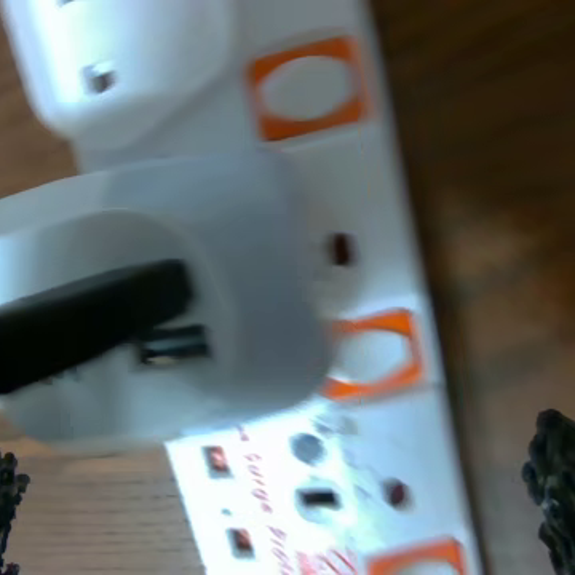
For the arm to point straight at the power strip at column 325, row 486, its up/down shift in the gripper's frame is 0.021 metres down.
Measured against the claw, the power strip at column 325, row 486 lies right.
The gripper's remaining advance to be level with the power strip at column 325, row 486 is 0.018 metres.
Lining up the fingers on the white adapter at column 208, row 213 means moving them 0.006 metres left and 0.049 metres up.
